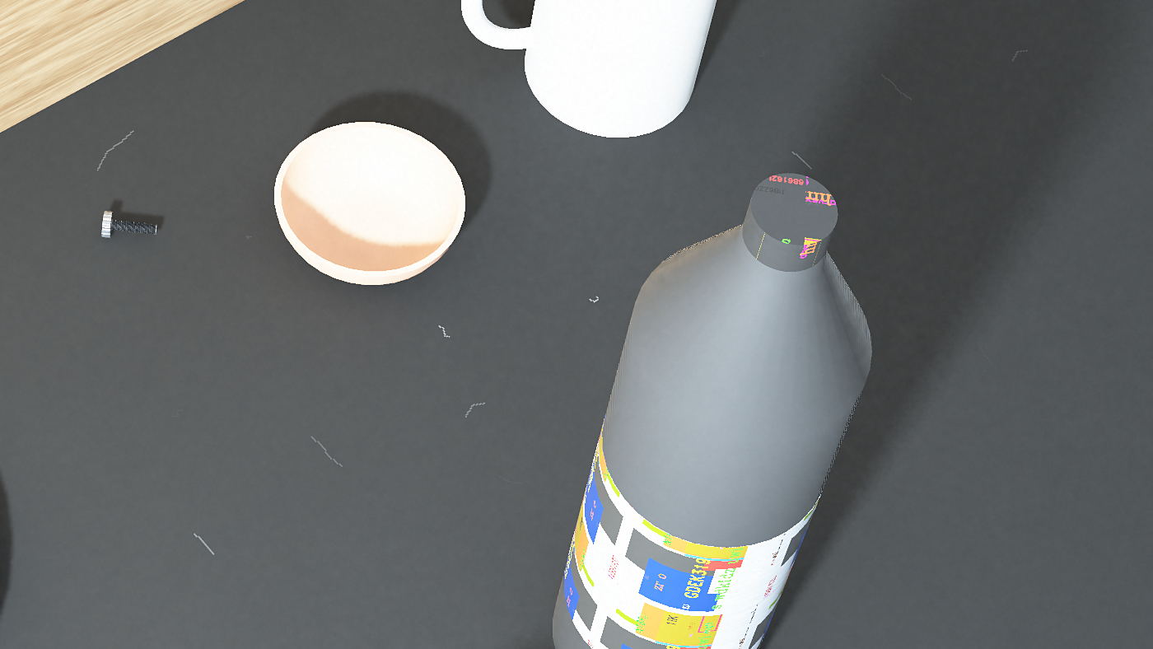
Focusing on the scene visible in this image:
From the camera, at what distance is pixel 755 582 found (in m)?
1.102

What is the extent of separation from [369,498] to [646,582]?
0.596 feet

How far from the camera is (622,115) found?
1.354m

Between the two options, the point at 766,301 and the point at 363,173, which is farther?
the point at 363,173

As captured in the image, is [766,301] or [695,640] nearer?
[766,301]

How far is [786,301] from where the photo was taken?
980mm

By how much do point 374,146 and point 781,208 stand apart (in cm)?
39.5

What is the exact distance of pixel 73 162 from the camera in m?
1.318

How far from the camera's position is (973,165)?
138.7 centimetres

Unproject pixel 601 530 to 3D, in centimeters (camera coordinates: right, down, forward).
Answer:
(1.0, 8.0, 110.8)

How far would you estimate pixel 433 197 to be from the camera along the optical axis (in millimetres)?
1318

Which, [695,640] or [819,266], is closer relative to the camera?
[819,266]

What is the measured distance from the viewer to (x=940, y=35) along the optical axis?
1430mm

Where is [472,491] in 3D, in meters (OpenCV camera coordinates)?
(-0.046, 0.073, 1.249)

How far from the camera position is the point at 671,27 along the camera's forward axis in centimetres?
130.5

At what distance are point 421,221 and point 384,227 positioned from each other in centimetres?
1.7

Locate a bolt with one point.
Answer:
(124, 226)

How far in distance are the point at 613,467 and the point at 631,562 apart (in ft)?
0.152
